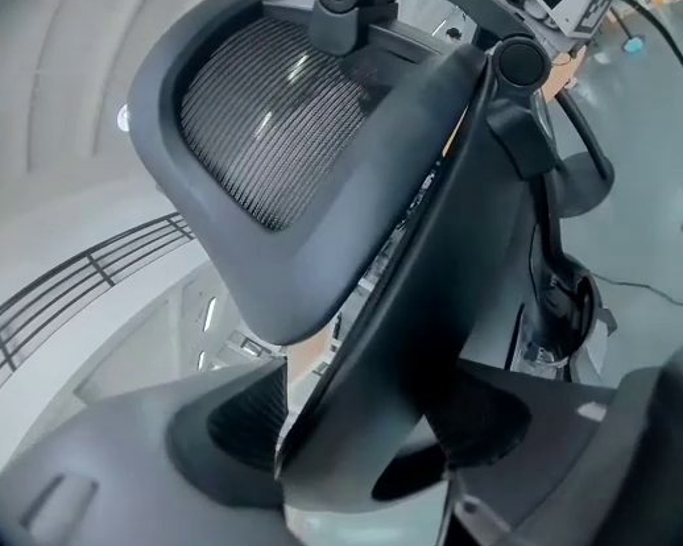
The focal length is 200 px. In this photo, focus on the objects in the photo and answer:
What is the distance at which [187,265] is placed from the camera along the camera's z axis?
2.292 m

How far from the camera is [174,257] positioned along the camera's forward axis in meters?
2.201

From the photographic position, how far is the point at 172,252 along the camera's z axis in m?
2.214

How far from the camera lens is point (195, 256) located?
2.462 meters

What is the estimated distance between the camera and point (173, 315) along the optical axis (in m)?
2.521

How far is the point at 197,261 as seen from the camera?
2.428 meters
